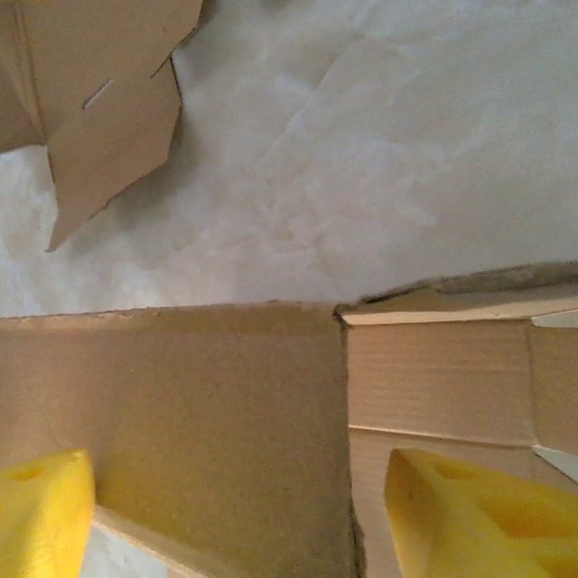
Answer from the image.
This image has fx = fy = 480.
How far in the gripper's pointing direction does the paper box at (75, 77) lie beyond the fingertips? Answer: 0.331 metres.
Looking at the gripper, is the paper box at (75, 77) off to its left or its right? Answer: Left.
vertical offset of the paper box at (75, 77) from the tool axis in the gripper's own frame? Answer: Up: 0.065 metres.
